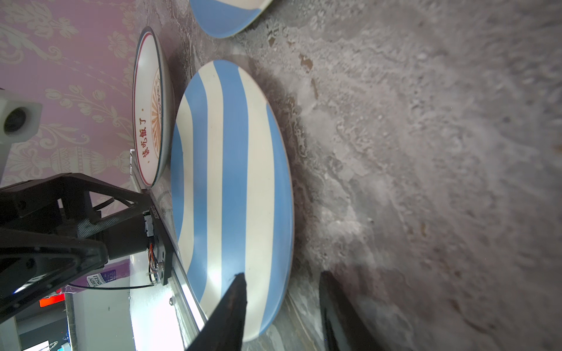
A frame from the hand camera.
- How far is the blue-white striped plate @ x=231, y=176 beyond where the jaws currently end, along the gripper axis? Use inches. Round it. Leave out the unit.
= 3
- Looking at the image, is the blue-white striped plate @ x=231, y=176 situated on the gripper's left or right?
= left
